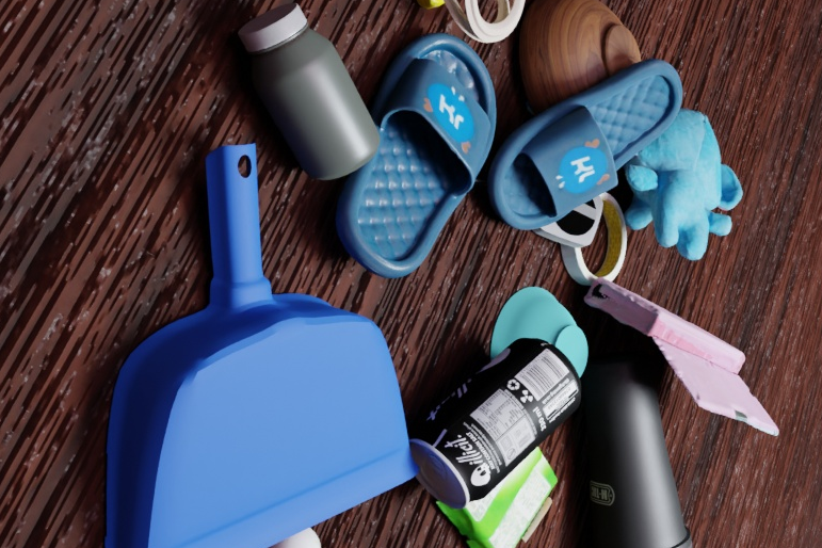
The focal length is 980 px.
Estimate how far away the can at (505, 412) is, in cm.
81.2
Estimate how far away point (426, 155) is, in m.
0.71
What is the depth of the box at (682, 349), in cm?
101.0
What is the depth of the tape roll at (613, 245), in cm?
98.1
